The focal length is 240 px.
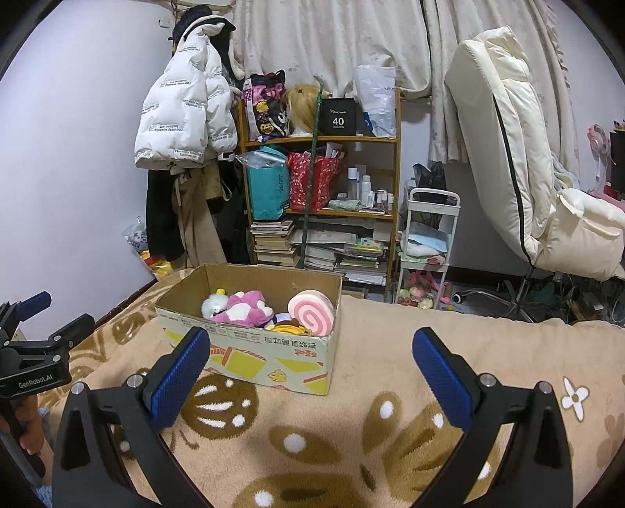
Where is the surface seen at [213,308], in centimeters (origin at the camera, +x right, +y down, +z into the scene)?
(-16.2, 8.1, 37.1)

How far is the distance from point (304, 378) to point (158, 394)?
23.7cm

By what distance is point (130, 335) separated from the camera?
0.375 m

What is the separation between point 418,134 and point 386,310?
985 mm

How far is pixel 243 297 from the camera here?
1.215ft

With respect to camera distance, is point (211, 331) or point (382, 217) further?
point (382, 217)

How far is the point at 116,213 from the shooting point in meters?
0.918

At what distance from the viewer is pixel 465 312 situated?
976 mm

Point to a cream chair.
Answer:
(527,164)

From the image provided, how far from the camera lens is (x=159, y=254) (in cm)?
101.7

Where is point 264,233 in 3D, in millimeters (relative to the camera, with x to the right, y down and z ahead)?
(-222, -125, 1120)

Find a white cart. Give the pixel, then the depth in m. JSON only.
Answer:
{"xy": [426, 242], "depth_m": 0.866}

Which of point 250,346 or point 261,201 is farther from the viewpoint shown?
point 261,201

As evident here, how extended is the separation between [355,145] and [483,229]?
33.09 inches

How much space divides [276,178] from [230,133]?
0.291 m

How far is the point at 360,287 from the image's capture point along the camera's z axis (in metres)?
1.165

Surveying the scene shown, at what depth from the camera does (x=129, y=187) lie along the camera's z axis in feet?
3.138

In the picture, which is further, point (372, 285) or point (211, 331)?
point (372, 285)

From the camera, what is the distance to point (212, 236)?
43.80 inches
